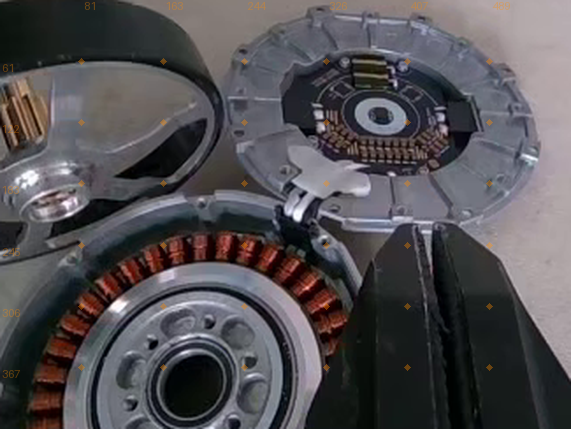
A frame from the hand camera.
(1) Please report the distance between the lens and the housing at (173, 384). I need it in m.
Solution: 0.161 meters
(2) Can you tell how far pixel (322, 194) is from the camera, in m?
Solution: 0.167 meters
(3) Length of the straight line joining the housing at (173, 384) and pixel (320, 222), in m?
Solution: 0.049 meters
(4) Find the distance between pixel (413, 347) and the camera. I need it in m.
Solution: 0.073 meters
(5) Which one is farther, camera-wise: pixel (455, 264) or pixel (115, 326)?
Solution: pixel (115, 326)
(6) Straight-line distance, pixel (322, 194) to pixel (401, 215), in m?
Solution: 0.020 meters
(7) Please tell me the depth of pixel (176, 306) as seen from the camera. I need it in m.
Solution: 0.165 meters
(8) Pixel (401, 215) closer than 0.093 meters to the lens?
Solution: no
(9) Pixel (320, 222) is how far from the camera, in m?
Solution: 0.170 meters
